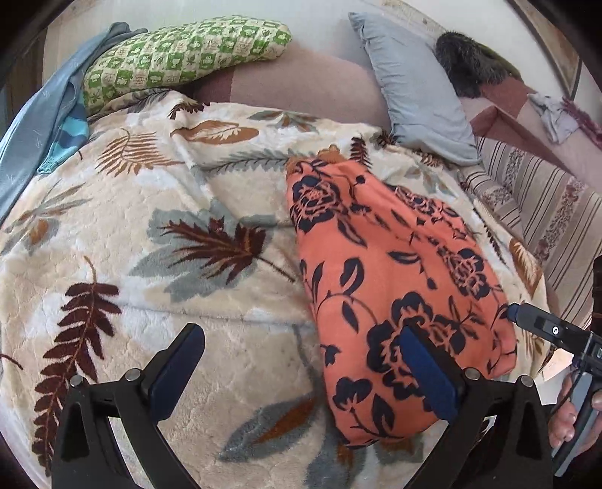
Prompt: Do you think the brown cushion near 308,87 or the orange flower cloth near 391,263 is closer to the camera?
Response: Out of the brown cushion near 308,87 and the orange flower cloth near 391,263, closest to the camera is the orange flower cloth.

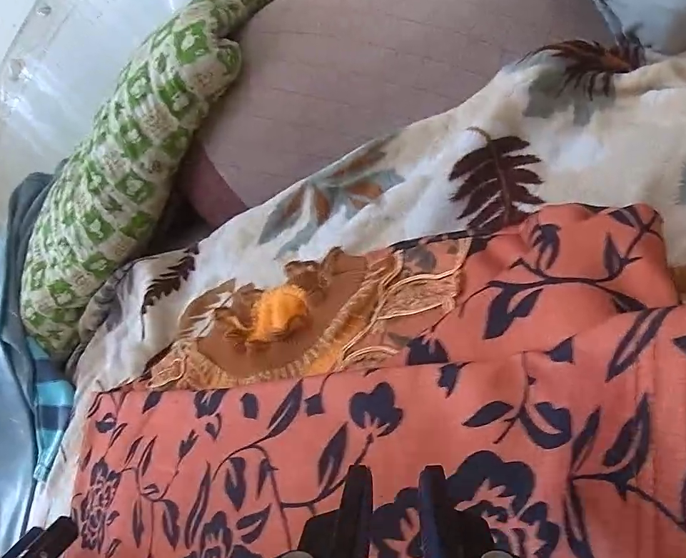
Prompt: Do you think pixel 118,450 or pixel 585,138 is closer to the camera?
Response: Out of pixel 118,450 and pixel 585,138, closest to the camera is pixel 585,138.

